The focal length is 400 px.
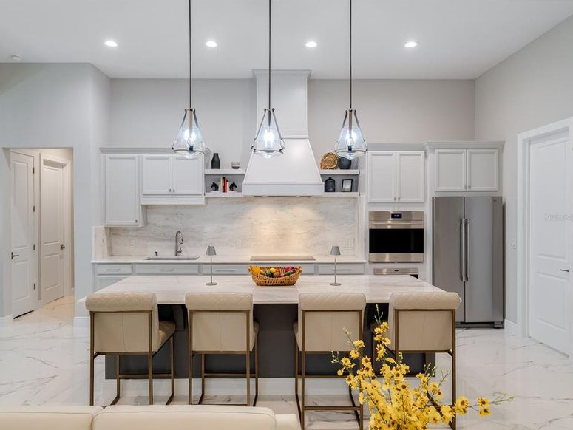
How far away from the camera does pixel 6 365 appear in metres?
3.66

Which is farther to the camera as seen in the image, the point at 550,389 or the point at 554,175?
the point at 554,175

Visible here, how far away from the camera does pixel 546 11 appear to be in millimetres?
3628

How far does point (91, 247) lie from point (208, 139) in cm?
206

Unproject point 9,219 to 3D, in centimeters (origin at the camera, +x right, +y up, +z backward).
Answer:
(-350, -5, -497)

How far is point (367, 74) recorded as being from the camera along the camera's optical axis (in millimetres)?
5326

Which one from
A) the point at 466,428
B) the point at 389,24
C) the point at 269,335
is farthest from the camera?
the point at 389,24

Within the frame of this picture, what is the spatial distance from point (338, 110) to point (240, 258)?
2.44 m

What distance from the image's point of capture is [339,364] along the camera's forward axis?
3072 millimetres

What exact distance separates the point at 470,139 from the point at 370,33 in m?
2.37

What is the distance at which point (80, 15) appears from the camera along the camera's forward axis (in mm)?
3675

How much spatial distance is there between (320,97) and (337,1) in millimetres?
2071

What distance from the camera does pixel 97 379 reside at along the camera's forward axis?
3280 millimetres

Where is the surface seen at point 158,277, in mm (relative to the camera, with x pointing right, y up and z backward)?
(-1175, -574, -3625)

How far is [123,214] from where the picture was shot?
5090 mm

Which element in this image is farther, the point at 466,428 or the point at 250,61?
the point at 250,61

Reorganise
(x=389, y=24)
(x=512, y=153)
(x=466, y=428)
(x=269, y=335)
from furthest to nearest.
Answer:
1. (x=512, y=153)
2. (x=389, y=24)
3. (x=269, y=335)
4. (x=466, y=428)

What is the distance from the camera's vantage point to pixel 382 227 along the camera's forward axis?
4885 mm

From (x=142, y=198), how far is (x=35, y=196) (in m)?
1.94

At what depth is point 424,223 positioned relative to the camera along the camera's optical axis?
4.91 meters

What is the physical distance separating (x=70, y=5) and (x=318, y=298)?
3.32 metres

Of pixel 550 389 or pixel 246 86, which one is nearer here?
pixel 550 389

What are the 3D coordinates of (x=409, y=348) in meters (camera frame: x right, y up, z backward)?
(0.82, -0.90, -2.65)
